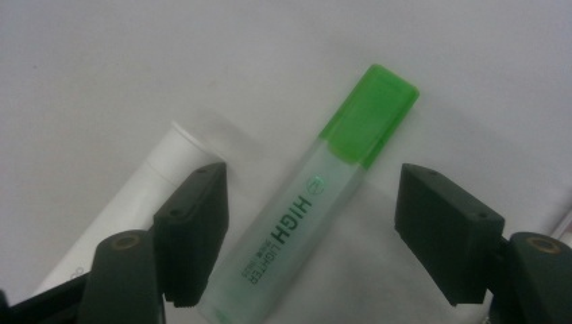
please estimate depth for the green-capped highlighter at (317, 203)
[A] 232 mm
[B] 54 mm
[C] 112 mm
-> [C] 112 mm
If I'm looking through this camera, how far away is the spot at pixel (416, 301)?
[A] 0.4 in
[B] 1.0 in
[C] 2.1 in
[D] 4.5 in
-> [D] 4.5 in
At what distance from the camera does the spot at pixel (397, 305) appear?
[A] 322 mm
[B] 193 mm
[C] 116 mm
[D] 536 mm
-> [C] 116 mm
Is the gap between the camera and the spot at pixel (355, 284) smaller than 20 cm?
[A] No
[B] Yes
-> [B] Yes
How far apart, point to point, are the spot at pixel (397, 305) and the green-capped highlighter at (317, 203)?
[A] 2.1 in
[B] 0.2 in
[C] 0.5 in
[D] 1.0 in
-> [A] 2.1 in
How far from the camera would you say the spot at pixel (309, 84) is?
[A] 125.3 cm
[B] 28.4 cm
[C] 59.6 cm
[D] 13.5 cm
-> [D] 13.5 cm
